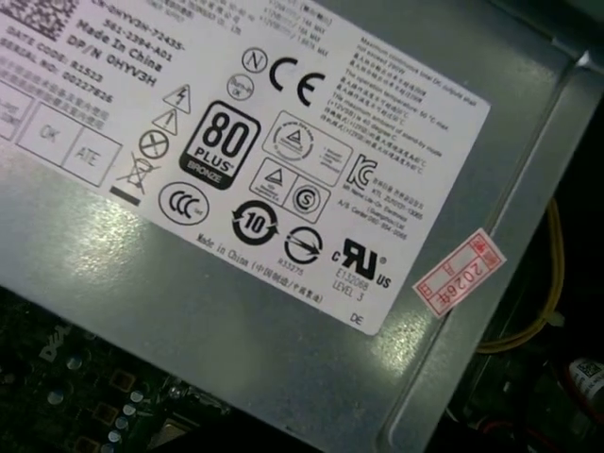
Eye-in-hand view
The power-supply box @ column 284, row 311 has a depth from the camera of 6 centimeters.
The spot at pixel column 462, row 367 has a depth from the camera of 6 centimeters.
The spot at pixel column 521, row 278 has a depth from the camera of 22 centimeters.
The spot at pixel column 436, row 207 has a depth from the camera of 6 centimeters.
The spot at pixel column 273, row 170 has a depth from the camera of 6 centimeters.
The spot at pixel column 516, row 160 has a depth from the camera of 6 centimeters.
